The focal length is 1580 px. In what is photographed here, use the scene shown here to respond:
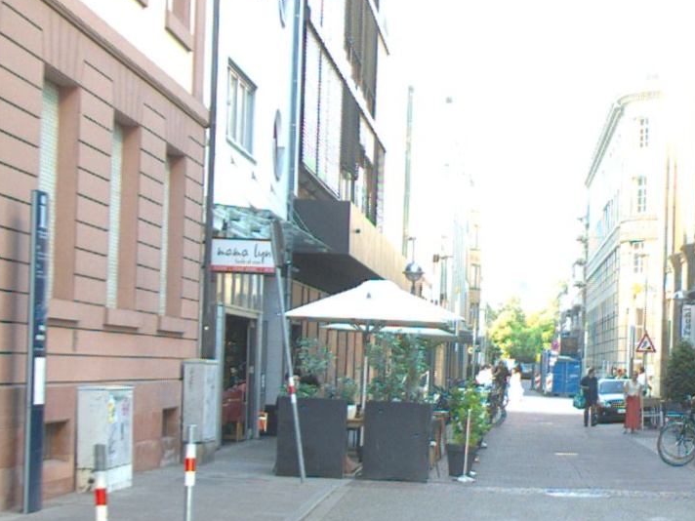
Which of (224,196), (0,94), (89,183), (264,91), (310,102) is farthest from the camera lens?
(310,102)

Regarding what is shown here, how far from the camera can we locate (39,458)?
14617 mm

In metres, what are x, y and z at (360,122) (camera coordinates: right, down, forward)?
(0.39, -3.64, 44.18)

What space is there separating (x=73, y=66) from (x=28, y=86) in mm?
1462

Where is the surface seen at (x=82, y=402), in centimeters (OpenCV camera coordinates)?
(-278, 144, 1686)

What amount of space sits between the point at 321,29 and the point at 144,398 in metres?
15.9

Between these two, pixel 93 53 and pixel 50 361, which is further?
pixel 93 53

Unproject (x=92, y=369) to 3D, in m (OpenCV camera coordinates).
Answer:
(-2.77, 1.14, 17.47)

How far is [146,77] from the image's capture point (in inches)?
768

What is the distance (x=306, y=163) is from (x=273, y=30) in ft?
13.9

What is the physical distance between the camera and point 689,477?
23519mm

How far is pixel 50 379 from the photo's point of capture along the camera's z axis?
15.9m

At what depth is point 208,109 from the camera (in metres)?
23.4

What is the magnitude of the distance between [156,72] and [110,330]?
135 inches

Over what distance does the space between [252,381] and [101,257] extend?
37.3ft

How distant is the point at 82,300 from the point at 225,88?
8721 millimetres

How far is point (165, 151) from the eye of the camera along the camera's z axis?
2075 cm

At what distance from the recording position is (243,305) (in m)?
27.4

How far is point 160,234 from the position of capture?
20639mm

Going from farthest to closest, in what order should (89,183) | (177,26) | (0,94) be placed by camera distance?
(177,26)
(89,183)
(0,94)

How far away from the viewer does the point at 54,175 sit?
16.7 m

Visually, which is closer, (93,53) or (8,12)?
(8,12)

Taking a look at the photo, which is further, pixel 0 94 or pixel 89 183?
pixel 89 183
